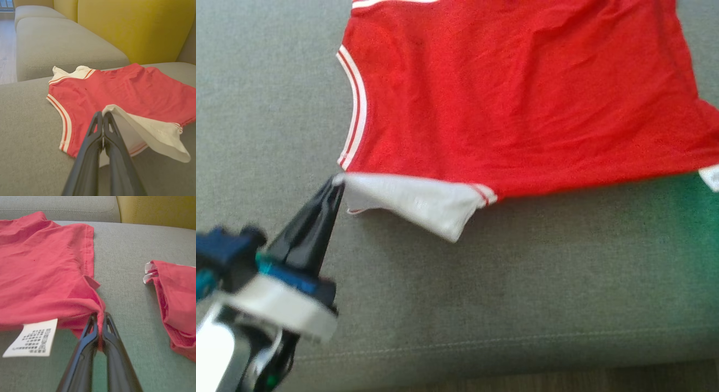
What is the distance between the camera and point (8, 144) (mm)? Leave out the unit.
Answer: 217
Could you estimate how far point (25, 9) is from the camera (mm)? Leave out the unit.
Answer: 1737
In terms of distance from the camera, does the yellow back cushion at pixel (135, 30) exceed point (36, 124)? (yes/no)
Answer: Yes
